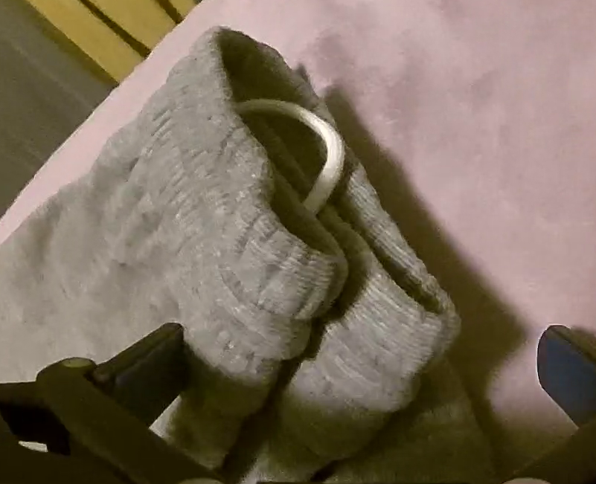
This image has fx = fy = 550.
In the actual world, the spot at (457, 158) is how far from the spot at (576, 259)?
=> 6.5 centimetres
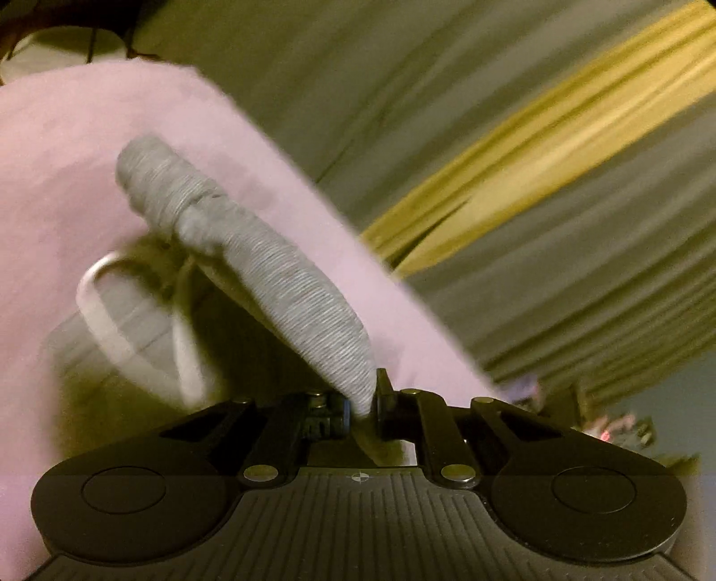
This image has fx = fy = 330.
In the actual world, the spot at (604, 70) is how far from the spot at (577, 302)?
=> 96.7 centimetres
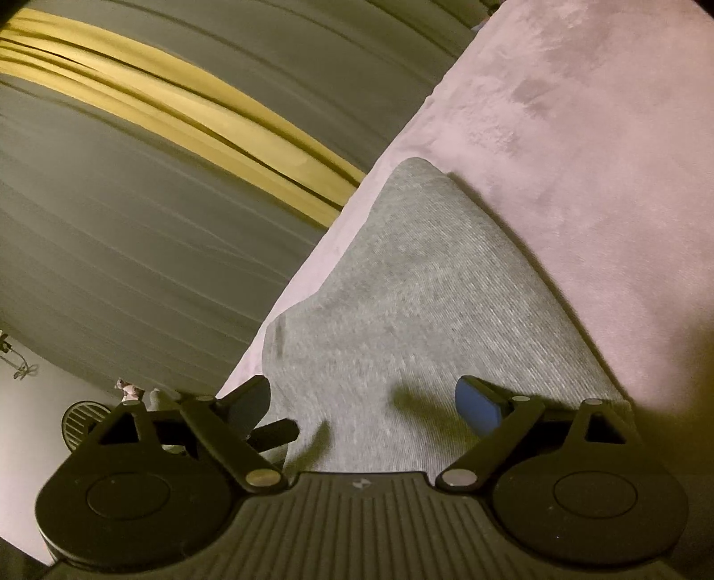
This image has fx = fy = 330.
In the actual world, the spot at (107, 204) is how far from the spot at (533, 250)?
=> 150.4 centimetres
